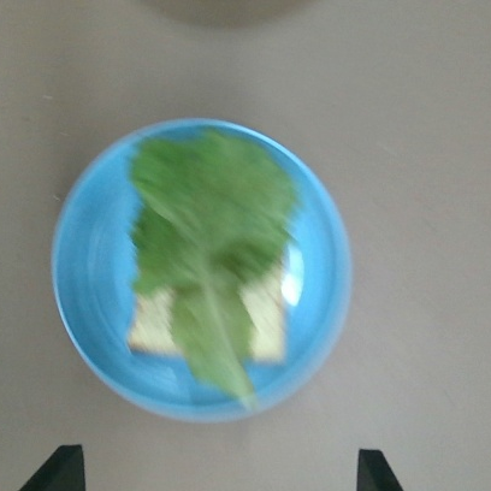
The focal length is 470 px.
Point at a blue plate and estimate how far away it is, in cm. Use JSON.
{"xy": [93, 252], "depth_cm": 32.5}
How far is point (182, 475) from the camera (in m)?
0.351
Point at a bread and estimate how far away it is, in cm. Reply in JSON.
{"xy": [149, 336], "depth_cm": 32.8}
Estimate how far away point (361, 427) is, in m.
0.347
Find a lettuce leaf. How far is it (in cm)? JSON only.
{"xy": [219, 199], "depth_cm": 30.3}
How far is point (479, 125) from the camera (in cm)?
33.5
